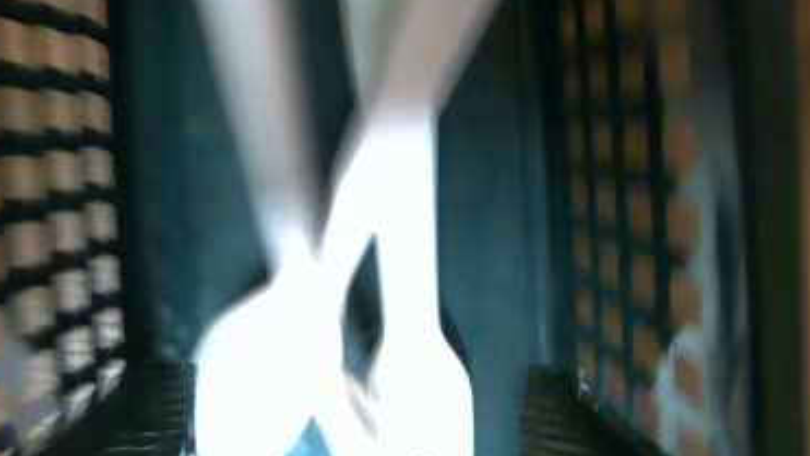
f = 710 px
- I need the approach-axis distance from the fingertips to the black basket at (60, 234).
A) 5.1cm
B) 2.4cm
C) 3.5cm
- A)
- Is the black basket at (60, 234) further left than the gripper is?
A) Yes
B) No
- A)
